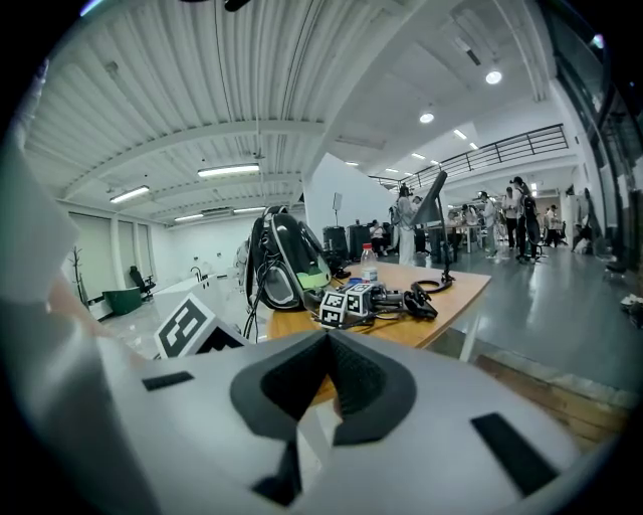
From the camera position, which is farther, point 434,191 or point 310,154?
point 310,154

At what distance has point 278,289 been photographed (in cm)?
54.3

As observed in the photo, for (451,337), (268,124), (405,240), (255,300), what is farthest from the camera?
(405,240)

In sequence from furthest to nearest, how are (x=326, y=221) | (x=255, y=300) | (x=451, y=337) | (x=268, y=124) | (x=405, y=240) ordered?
(x=326, y=221) → (x=405, y=240) → (x=268, y=124) → (x=451, y=337) → (x=255, y=300)

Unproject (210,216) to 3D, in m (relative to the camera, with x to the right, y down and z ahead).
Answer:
(-3.691, -1.232, 4.140)

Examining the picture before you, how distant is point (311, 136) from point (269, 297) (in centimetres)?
260.4

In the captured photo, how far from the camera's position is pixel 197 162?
7.171 ft

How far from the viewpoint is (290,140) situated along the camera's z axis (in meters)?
2.319

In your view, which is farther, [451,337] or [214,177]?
[214,177]

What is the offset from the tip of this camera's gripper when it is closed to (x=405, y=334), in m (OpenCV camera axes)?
(0.217, 0.154, 0.236)

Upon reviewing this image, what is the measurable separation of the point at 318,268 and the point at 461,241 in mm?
4587

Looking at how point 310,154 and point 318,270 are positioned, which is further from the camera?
point 310,154

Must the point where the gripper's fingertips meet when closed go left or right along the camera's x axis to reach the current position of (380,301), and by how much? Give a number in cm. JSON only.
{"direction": "right", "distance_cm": 17.7}

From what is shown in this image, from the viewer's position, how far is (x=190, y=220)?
3921 mm

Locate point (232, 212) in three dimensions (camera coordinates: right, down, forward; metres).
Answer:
(-2.977, -1.361, 4.359)

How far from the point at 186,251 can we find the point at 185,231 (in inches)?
26.09

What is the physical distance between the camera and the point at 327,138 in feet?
6.848

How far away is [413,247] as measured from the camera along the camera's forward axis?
105.46 inches

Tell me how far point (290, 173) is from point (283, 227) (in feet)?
11.993

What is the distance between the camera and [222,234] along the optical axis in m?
4.326

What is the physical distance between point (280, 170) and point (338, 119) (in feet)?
7.007

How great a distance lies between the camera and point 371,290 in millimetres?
442

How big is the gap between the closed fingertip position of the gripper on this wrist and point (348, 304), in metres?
0.357

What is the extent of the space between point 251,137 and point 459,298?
10.290ft

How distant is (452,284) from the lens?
570 mm

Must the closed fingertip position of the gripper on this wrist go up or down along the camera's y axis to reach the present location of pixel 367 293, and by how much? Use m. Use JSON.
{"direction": "down", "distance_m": 0.058}

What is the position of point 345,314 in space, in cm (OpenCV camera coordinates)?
(5.6, 16.5, 40.4)
